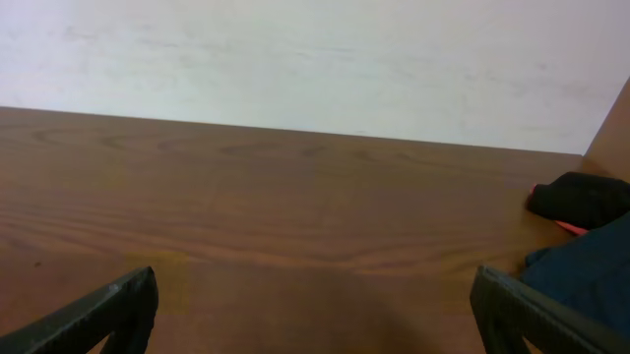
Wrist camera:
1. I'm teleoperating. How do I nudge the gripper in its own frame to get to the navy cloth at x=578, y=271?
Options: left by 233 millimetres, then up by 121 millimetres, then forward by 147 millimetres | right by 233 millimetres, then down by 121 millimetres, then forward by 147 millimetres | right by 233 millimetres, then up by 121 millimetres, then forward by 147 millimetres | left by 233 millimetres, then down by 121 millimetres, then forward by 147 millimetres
right by 233 millimetres, then down by 121 millimetres, then forward by 147 millimetres
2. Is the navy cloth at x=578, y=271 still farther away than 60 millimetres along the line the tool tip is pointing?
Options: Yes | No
Yes
